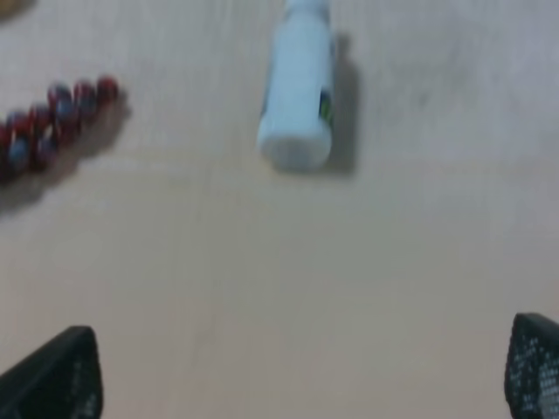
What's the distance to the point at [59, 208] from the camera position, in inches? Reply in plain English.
From the viewpoint of this photo, the point at [59, 208] is 17.0 inches away.

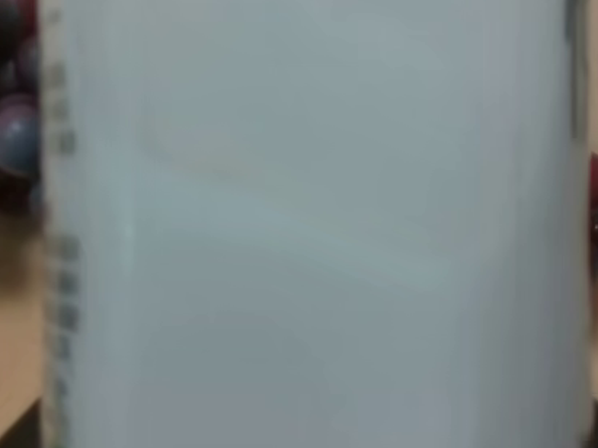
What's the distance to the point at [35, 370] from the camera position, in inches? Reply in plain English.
From the viewpoint of this photo, the point at [35, 370] is 10.9 inches away.

